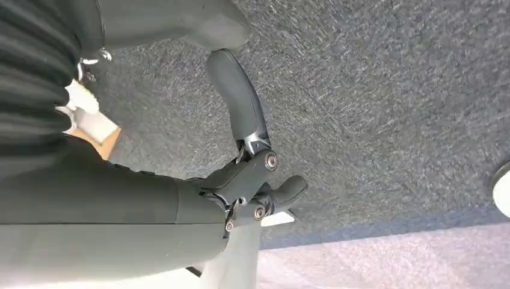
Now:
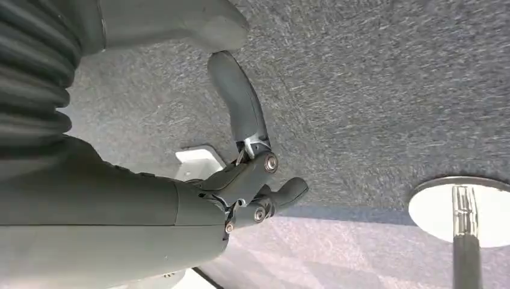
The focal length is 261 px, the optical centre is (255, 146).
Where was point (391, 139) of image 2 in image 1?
[445, 124]
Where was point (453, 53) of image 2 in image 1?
[489, 6]
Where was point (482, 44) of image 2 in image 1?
out of view
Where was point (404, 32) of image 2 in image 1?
[422, 2]
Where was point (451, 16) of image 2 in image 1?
out of view
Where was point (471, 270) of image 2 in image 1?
out of view
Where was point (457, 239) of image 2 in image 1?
out of view
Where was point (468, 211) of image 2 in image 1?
out of view
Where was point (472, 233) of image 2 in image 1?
out of view
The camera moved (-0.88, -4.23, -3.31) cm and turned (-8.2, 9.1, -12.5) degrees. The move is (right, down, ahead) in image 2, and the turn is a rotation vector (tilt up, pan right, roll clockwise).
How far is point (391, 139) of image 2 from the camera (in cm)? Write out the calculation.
Same point in image 1: (445, 124)
Lens distortion: small
Without the rotation = (445, 124) rotated by (8.2, -9.1, 12.5) degrees = (394, 124)
Disparity in y = 124 - 139 = -15 px
Pixels from centre = 124 - 146 = -22 px
Depth = (focal length * move down - pixels from centre * move ahead) / disparity = (261 * (-4.23) - (-22) * (-3.31)) / (-15) = (-1104.03 - 72.82) / (-15) = -1176.85 / (-15) = 78.5 cm
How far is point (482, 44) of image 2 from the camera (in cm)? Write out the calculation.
Same point in image 1: out of view, so can't triangulate
Depth: about 52.2 cm
